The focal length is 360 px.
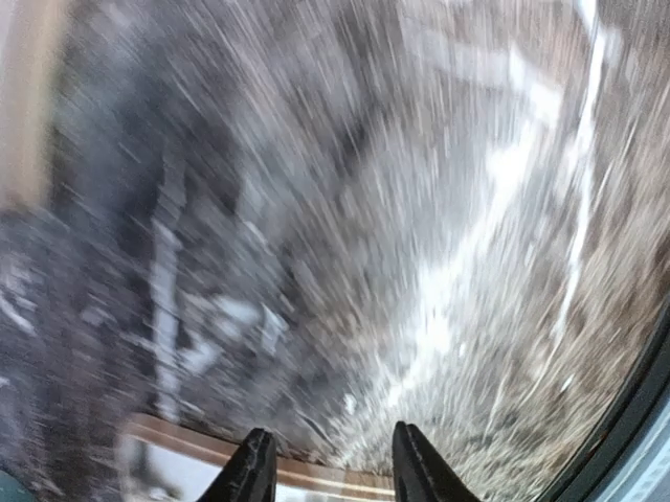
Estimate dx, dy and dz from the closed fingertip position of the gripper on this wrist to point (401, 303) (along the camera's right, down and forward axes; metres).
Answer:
(0.026, -0.034, 0.041)

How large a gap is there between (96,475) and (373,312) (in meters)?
0.197

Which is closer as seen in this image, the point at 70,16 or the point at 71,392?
the point at 70,16

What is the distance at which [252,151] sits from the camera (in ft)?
0.415

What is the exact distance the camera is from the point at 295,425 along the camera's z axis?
0.474 feet

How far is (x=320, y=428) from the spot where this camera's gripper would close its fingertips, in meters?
0.057

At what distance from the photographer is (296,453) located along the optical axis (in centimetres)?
14.7

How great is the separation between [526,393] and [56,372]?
0.777 feet

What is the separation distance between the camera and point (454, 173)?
0.409ft

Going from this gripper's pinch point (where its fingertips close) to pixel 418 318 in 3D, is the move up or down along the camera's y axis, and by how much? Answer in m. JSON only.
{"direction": "up", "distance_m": 0.028}

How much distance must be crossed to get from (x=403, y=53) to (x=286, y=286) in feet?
0.322

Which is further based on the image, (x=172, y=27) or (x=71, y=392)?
(x=71, y=392)

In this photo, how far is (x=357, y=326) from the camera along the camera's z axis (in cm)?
13.6

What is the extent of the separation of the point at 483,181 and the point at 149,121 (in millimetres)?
132

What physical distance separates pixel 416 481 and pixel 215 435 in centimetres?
11.6

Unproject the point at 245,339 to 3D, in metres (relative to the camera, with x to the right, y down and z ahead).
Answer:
(-0.032, 0.035, 0.139)

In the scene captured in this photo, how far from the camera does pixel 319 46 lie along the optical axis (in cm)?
11.9

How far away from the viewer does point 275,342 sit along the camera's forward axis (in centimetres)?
13.8

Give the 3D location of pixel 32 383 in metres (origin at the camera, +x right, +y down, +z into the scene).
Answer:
(-0.170, 0.076, 0.151)

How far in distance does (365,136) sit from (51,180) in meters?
0.141

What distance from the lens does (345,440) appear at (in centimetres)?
14.5

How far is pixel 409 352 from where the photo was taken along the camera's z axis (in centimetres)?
13.7

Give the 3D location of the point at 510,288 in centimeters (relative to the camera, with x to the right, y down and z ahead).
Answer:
(7.4, 1.4, 13.1)

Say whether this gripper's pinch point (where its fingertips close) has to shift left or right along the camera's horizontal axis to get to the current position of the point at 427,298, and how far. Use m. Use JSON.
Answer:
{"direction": "right", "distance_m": 0.036}
